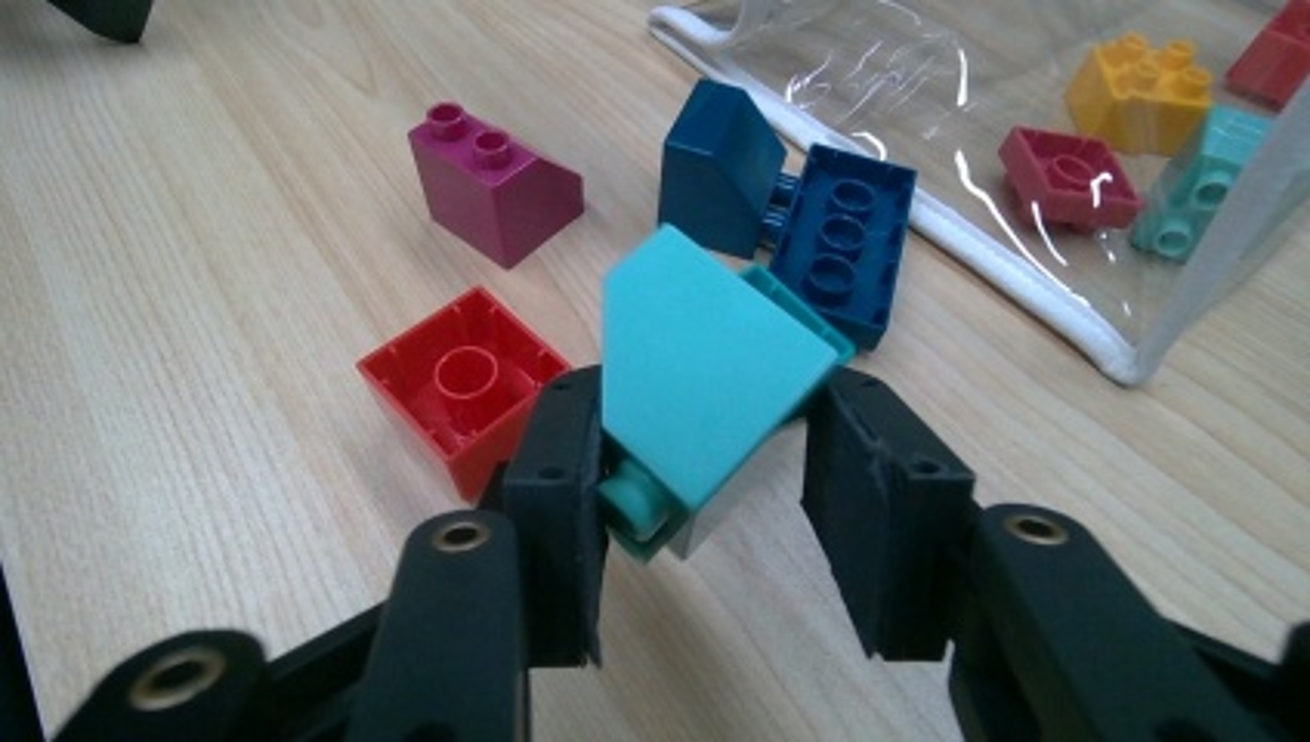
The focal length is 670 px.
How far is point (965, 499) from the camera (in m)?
0.069
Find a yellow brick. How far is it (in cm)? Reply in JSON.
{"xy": [1138, 85], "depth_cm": 21.4}
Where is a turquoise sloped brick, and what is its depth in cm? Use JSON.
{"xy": [702, 372], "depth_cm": 8.4}
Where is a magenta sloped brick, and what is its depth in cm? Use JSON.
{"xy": [492, 180], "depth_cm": 16.1}
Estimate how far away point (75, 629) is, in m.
0.126
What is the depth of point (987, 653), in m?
0.066
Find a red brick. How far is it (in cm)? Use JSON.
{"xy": [461, 378], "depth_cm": 14.5}
